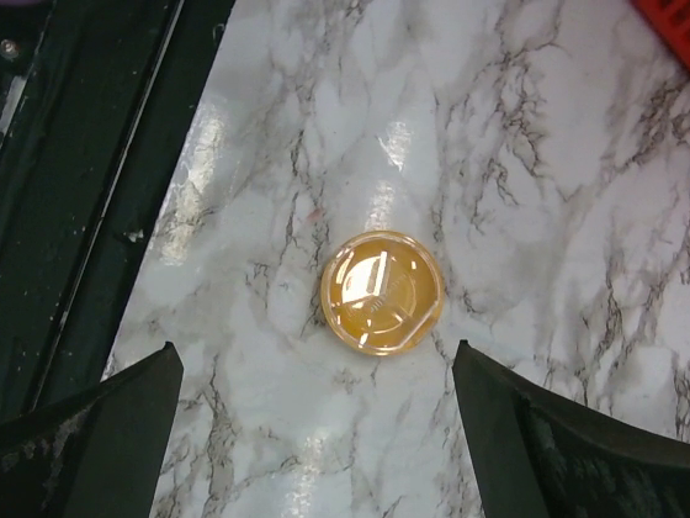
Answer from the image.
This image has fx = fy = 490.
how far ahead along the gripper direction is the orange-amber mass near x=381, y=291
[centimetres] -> Around 11.4 centimetres.
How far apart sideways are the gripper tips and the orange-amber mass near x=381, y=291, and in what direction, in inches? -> Right by 1.4 inches.
